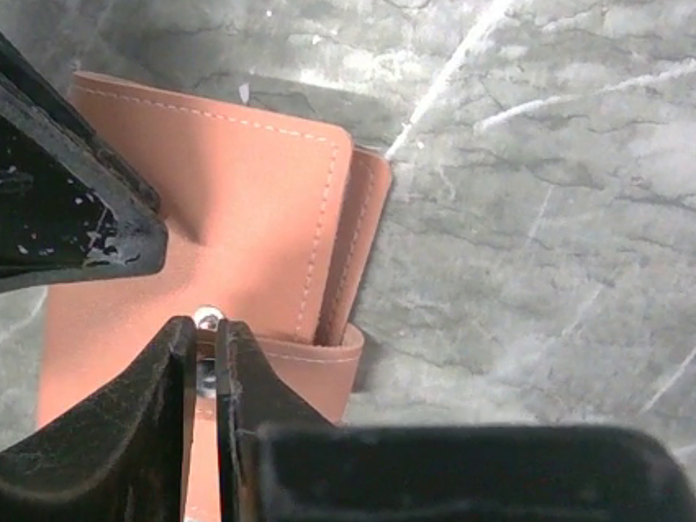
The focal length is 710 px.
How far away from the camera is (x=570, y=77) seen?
152mm

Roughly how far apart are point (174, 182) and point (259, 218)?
2.2cm

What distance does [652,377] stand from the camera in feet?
0.539

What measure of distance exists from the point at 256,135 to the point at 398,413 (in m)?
0.078

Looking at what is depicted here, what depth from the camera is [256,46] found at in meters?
0.165

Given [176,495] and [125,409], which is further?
[176,495]

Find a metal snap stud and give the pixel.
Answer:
[205,323]

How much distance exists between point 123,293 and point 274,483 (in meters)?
0.147

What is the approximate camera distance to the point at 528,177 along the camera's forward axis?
15.9 centimetres

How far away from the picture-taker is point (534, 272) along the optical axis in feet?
0.538

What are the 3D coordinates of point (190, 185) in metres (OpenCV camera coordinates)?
(-0.036, -0.017, 0.160)

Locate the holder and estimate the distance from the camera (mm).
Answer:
[249, 195], 157 mm

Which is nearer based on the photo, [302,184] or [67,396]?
[302,184]

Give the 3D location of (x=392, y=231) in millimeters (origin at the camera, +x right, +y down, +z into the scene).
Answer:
(9, -7, 169)

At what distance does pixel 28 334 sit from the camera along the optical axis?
0.667 ft

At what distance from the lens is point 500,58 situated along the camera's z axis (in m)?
0.154

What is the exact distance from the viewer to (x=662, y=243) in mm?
157

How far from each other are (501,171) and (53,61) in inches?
4.60

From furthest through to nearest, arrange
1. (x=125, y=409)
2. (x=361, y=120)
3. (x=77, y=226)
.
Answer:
1. (x=361, y=120)
2. (x=77, y=226)
3. (x=125, y=409)
